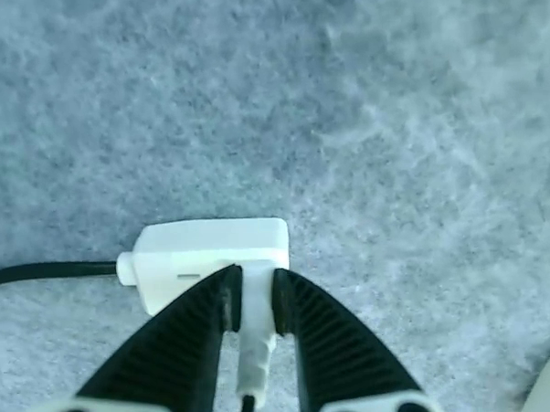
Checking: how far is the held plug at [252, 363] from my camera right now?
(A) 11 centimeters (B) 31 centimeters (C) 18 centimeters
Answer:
(A)
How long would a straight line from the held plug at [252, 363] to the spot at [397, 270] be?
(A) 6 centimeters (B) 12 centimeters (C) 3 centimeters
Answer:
(A)
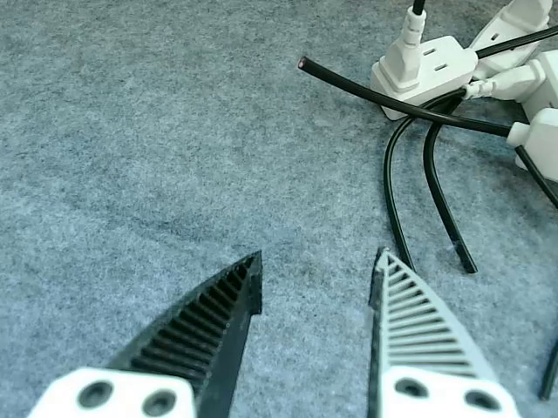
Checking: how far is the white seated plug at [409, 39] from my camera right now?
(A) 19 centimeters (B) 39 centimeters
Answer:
(A)
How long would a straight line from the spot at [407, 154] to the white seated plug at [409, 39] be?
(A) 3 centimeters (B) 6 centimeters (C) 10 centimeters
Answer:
(B)
